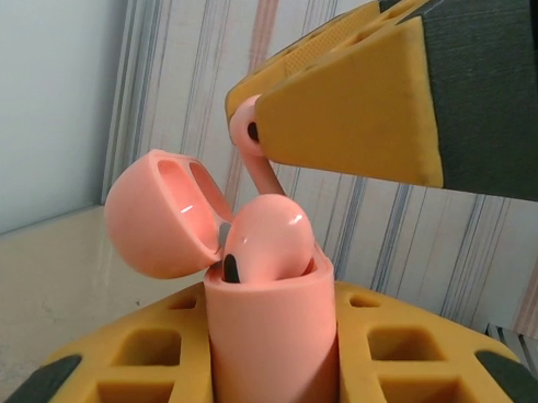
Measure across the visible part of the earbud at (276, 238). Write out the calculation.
Real span ≈ 1.4 cm
Opposite edges: (227, 238), (313, 238)
Span in the image = 313 - 227 = 86 px
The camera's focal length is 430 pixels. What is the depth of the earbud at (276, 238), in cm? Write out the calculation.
Depth = focal length · real span / span in the image = 430 · 1.4 / 86 = 7.0 cm
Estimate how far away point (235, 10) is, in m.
0.768
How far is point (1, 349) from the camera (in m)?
0.423
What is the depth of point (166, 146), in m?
0.842
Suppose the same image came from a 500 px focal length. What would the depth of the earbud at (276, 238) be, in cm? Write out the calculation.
Depth = focal length · real span / span in the image = 500 · 1.4 / 86 = 8.1 cm
